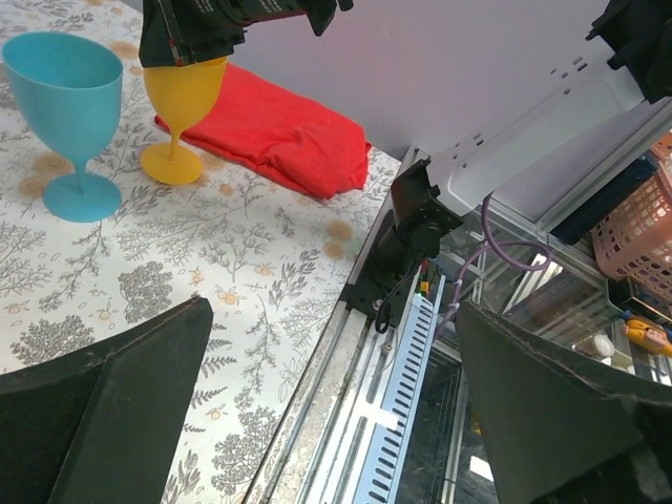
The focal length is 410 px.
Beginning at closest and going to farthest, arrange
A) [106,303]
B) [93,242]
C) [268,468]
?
[268,468]
[106,303]
[93,242]

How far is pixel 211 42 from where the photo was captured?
349 millimetres

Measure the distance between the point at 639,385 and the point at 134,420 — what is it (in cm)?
10.8

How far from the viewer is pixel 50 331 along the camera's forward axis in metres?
0.364

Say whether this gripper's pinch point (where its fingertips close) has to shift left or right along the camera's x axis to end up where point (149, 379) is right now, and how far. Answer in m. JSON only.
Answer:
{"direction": "left", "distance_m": 0.044}

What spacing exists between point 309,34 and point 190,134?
0.308 meters

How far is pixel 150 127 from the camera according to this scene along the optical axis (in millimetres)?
560

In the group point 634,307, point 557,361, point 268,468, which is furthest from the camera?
point 634,307

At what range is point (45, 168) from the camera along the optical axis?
1.510 ft

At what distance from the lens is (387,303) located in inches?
19.95

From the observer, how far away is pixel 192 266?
457 mm

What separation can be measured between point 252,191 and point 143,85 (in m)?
0.247

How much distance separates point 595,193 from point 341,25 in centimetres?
53.3

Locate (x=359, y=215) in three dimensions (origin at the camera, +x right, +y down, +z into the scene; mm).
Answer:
(32, -63, 614)

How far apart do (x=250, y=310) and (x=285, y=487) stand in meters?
0.180

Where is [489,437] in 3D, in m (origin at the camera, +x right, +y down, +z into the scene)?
(0.043, 0.051, 0.116)

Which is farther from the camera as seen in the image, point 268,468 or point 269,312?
point 269,312

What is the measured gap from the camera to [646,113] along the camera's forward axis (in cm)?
62.5

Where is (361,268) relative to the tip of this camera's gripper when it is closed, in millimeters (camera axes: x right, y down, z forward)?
(35, -4, 401)

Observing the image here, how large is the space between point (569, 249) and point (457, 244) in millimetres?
263

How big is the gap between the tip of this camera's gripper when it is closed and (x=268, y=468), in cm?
28.0

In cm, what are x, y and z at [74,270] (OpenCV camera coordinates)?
(-26.4, 1.3, 40.4)

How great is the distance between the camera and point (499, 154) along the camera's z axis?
1.288 ft

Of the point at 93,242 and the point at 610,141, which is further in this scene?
the point at 610,141

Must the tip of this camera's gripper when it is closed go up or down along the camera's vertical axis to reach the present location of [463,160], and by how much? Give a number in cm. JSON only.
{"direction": "up", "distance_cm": 11.9}

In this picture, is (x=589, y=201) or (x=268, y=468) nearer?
(x=268, y=468)

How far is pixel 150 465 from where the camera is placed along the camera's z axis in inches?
4.12
